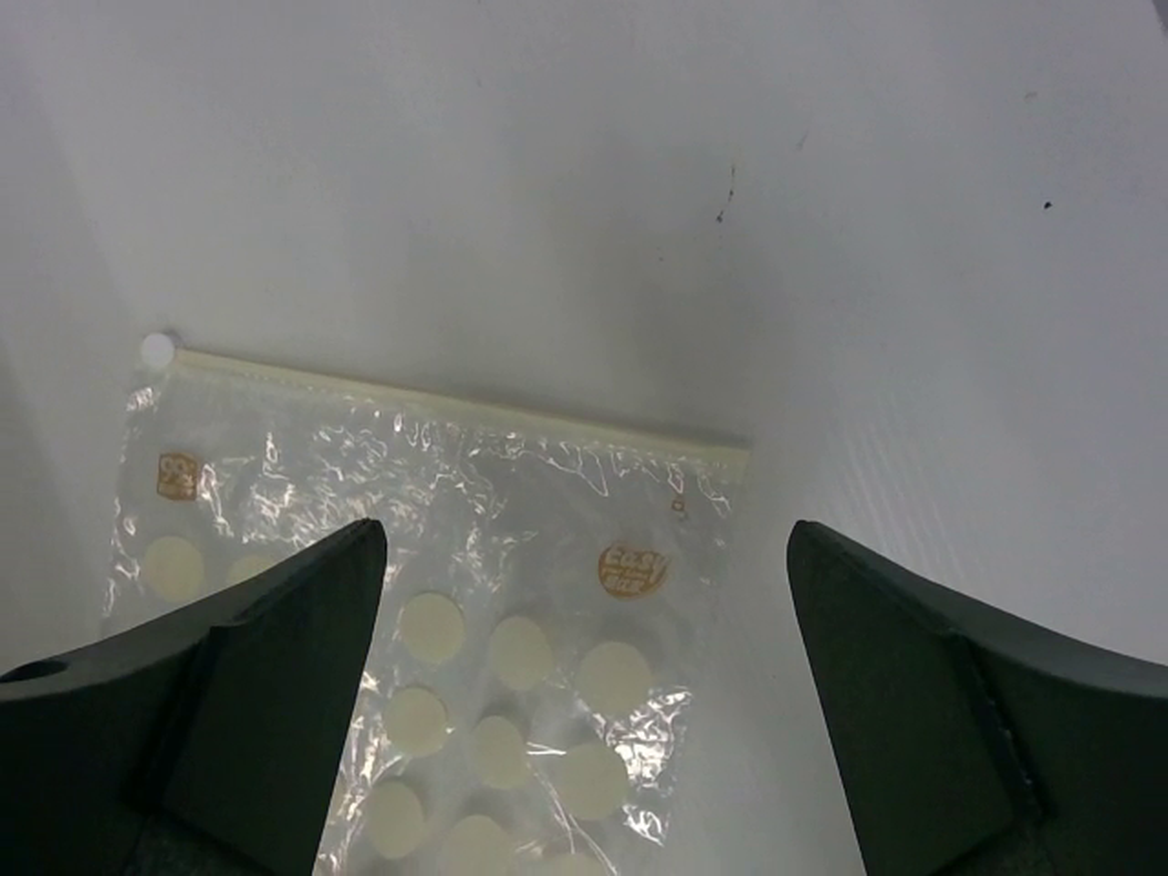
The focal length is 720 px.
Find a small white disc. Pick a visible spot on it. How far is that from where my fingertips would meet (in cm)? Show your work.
Where the fingertips would meet: at (582, 539), depth ≈ 14.9 cm
Small white disc: at (431, 628), depth ≈ 30.6 cm
Forward = object depth - fingertip depth = 30.6 - 14.9 = 15.7 cm
Right of the fingertips ≈ -6.7 cm
Down from the fingertips ≈ 5.9 cm
Total distance = √(forward² + right² + down²) = √(15.7² + (-6.7)² + 5.9²) = 18.1 cm
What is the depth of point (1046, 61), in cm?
27.0
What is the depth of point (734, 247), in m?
0.286
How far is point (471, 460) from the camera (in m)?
0.301
